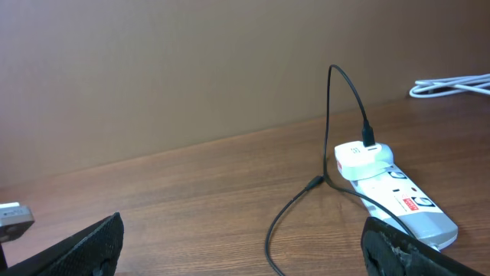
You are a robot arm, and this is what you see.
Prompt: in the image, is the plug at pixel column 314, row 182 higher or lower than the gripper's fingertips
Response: higher

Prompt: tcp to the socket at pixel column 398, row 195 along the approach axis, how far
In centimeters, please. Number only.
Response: 17.1

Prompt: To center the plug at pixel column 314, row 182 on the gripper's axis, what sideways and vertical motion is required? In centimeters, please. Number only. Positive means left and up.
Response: [-11.1, -15.6]

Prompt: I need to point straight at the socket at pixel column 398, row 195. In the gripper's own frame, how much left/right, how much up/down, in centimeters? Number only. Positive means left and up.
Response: [-18.7, -11.5]

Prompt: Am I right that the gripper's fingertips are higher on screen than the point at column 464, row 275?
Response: yes

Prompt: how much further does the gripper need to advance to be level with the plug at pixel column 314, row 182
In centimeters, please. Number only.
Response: 25.5

